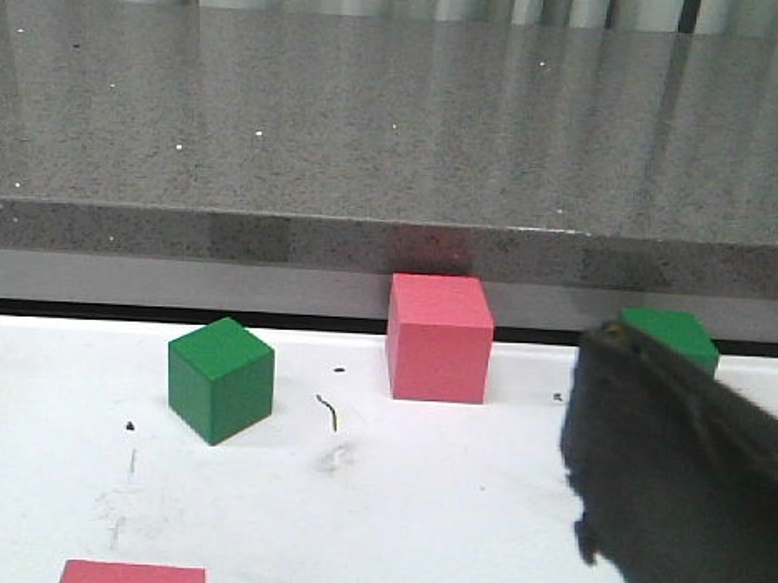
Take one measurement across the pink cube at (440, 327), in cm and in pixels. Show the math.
Real span ≈ 8.1 cm
Edges: (436, 400), (443, 277)
Span in the image = √((443 − 436)² + (400 − 277)²) = 123 px
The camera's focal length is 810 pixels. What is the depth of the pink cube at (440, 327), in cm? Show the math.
Distance from the camera = focal length × real span ÷ span in the image = 810 × 8.1 ÷ 123 = 53.3 cm
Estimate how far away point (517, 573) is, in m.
0.42
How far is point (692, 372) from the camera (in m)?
0.08
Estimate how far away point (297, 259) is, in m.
0.58
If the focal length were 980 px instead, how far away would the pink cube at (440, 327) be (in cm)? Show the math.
Distance from the camera = focal length × real span ÷ span in the image = 980 × 8.1 ÷ 123 = 64.5 cm
